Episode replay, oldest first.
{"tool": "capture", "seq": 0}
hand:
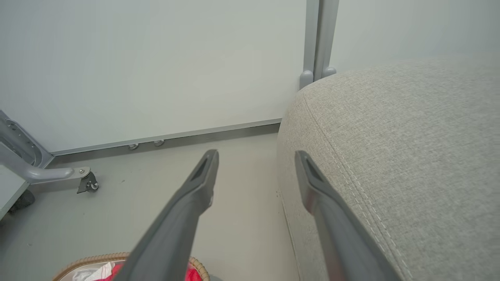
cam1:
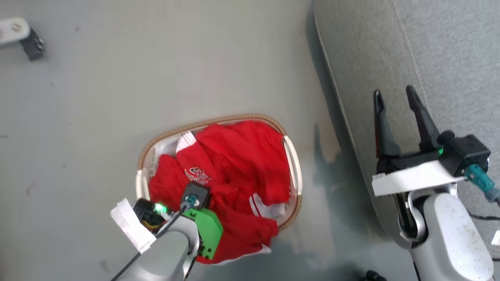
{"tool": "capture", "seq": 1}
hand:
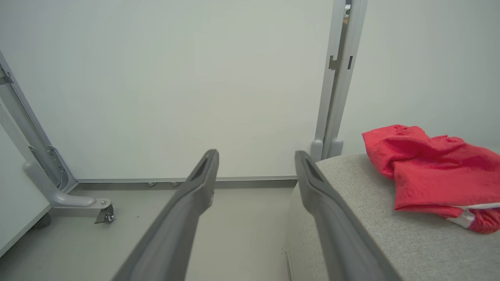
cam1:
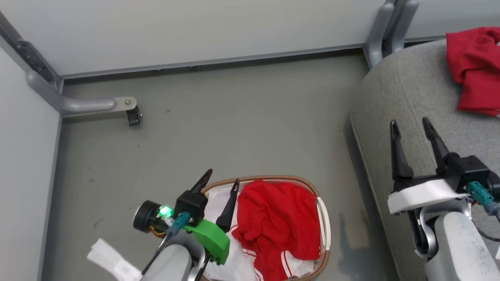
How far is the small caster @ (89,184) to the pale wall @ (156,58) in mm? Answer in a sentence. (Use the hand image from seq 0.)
The segment joining the small caster @ (89,184) and the pale wall @ (156,58) has a length of 490 mm.
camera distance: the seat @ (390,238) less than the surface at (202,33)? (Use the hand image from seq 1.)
yep
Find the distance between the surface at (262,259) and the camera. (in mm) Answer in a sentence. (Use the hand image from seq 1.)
The depth at the surface at (262,259) is 582 mm.
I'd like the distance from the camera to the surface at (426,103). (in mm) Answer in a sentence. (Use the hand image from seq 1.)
Along the camera's viewing axis, the surface at (426,103) is 606 mm out.
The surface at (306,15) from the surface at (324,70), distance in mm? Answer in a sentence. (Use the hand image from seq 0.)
The surface at (306,15) and the surface at (324,70) sit about 163 mm from each other.
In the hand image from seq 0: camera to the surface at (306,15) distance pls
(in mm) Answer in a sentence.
From the lens, the surface at (306,15) is about 485 mm away.
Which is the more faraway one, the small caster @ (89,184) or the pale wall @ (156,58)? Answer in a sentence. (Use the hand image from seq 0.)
Out of the small caster @ (89,184) and the pale wall @ (156,58), the one further from the camera is the small caster.
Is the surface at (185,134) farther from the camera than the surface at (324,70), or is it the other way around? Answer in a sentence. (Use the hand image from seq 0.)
Depth comparison of the surface at (185,134) and the surface at (324,70): the farther is the surface at (185,134).
